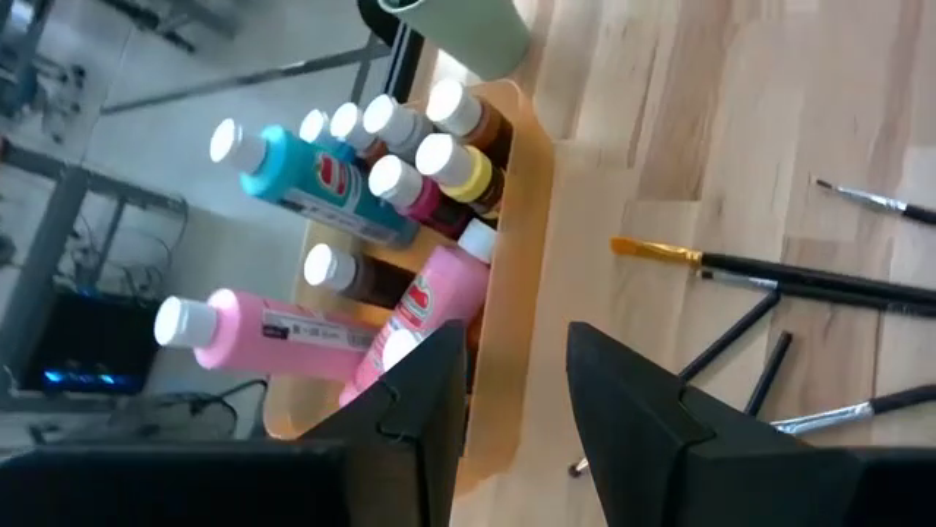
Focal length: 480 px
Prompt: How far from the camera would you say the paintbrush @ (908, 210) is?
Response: ~22.0 cm.

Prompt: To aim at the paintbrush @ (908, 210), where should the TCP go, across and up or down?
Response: 19.5 cm to the right, then 0.6 cm up.

